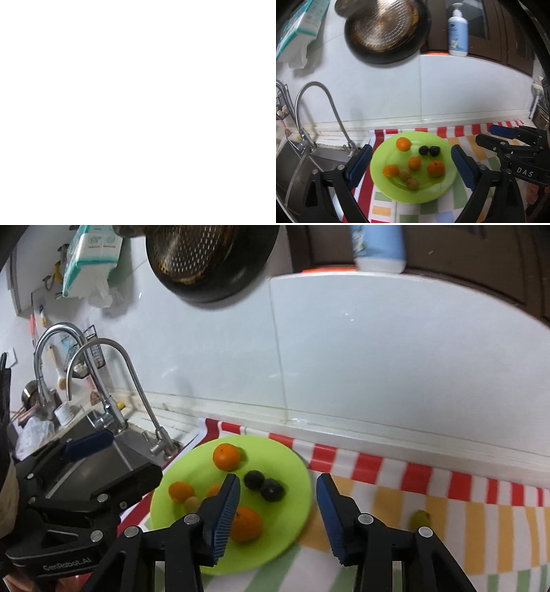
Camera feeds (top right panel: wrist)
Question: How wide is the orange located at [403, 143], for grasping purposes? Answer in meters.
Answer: Something like 0.041 m.

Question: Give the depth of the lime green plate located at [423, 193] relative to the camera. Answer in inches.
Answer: About 6.7 in.

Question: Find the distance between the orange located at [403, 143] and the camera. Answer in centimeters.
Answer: Roughly 27.3 cm from the viewpoint.

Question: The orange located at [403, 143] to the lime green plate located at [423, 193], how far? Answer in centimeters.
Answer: roughly 14.1 cm

